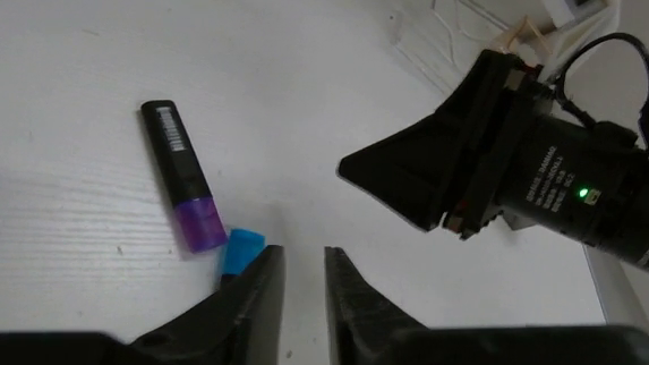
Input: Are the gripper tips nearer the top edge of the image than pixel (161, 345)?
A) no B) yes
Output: B
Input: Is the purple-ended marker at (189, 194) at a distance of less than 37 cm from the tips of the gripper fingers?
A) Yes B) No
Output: A
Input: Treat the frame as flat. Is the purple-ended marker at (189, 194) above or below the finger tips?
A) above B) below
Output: A
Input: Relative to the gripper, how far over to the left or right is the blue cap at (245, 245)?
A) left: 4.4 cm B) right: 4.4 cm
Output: A
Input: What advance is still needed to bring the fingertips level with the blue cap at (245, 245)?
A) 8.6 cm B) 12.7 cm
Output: A
